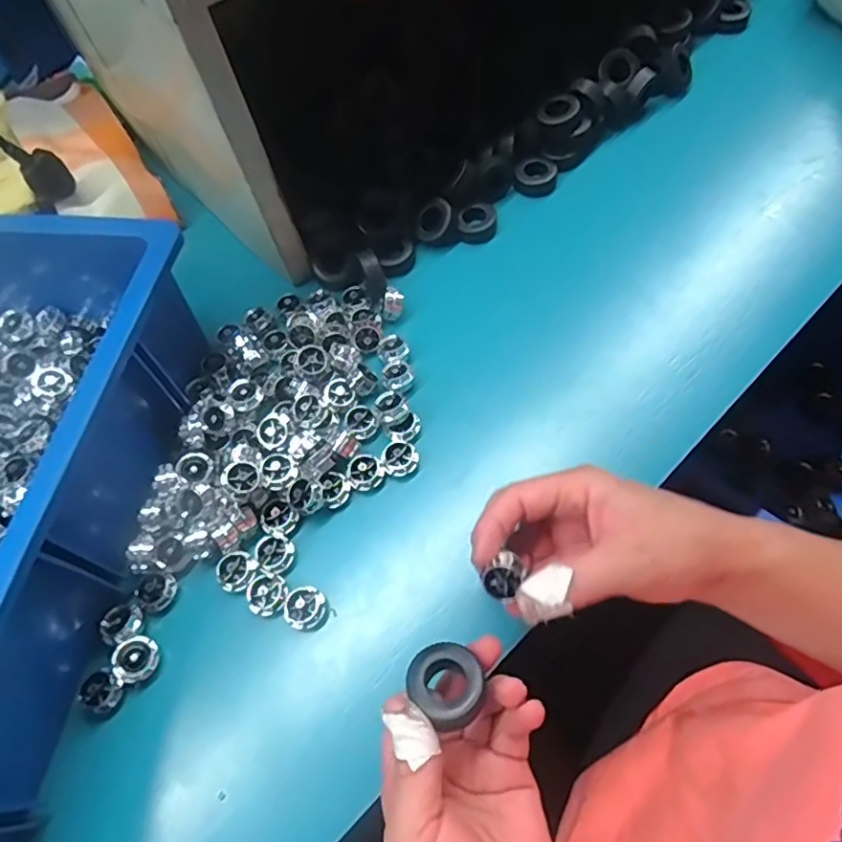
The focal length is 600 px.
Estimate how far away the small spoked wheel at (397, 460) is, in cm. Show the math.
Edge pixels: (380, 459), (419, 459)
True size ≈ 2.7 cm
Apparent size = 419 - 380 = 39 px
Distance from the camera = focal length * true size / apparent size = 600 * 2.7 / 39 = 41.5 cm
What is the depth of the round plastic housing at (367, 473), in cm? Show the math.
Edge pixels: (346, 473), (384, 473)
True size ≈ 2.6 cm
Apparent size = 384 - 346 = 38 px
Distance from the camera = focal length * true size / apparent size = 600 * 2.6 / 38 = 41.1 cm
